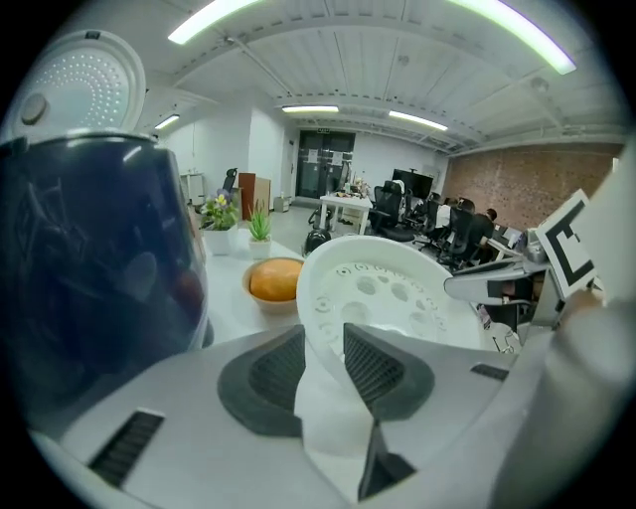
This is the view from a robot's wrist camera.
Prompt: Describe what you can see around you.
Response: I'm in a bright office with a white ceiling, long strip lights and a brick wall on the right. Near my gripper are a white dish with round holes, a bowl holding something orange-brown, small potted plants and a big dark blue container with a raised lid. Further back are a white table, black office chairs and people sitting at desks.

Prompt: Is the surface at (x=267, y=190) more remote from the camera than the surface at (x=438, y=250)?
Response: yes

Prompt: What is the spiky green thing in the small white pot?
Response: A potted plant

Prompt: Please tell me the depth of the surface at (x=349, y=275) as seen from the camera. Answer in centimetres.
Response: around 16.2 centimetres

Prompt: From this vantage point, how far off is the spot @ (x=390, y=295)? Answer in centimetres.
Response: around 15.9 centimetres

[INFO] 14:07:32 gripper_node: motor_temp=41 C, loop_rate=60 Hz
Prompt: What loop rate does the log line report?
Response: 60 Hz

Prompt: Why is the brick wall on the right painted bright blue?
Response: The brick wall on the right isn't blue; it's a brownish colour.

